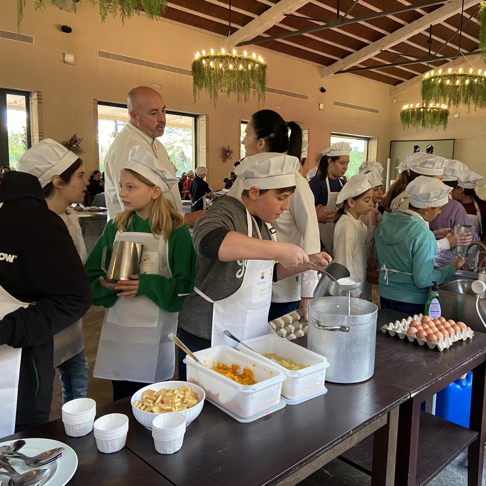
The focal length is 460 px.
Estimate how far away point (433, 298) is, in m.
2.18
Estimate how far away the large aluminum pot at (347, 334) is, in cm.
138.0
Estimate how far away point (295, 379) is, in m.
1.31
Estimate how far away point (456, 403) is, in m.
2.24
